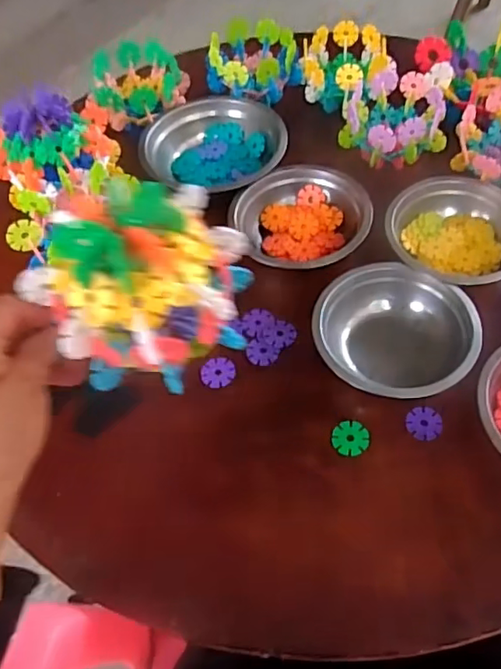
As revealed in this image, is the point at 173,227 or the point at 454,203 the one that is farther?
the point at 454,203

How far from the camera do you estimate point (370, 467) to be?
18.12 inches

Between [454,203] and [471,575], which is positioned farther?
[454,203]

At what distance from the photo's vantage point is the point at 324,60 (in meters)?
0.71

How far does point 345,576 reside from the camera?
16.53 inches

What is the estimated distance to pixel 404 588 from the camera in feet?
1.32

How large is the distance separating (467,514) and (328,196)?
0.36 meters

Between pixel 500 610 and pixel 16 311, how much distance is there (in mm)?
385

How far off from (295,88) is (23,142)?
0.33 meters

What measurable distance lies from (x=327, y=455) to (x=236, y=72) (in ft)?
1.52

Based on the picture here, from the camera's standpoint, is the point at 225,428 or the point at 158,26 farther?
the point at 158,26

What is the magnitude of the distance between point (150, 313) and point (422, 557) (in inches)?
10.98

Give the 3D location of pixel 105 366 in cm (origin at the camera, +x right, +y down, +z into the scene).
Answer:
(-8.7, 2.0, 34.2)

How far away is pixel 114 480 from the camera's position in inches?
18.59

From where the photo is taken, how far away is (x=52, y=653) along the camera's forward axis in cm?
39.4

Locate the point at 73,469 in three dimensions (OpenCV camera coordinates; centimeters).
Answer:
(-14.7, 11.3, 47.3)

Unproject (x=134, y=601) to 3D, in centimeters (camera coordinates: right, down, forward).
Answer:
(-9.2, 21.3, 44.3)

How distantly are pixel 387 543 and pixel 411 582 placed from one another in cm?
3.2

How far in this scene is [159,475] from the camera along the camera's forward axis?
18.70 inches

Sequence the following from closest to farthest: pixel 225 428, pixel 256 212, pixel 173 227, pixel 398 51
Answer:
1. pixel 173 227
2. pixel 225 428
3. pixel 256 212
4. pixel 398 51

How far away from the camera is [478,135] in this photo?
0.61 meters

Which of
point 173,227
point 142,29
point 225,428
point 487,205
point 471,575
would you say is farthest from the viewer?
point 142,29

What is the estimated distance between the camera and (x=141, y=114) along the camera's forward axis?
67.3 centimetres
